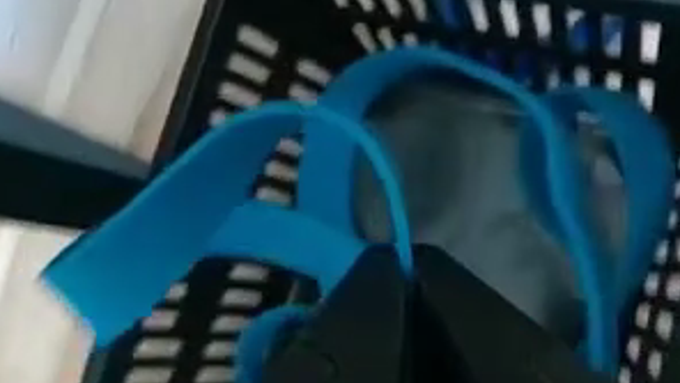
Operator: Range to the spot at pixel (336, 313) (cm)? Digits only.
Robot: 8.2
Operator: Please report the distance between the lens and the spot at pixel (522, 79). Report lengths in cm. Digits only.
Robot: 17.5
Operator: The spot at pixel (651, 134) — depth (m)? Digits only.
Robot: 0.156
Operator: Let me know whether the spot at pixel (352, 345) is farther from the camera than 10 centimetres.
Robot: no
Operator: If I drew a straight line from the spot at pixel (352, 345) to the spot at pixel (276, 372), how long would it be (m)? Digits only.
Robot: 0.009
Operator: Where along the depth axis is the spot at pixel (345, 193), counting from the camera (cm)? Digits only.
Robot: 14.9
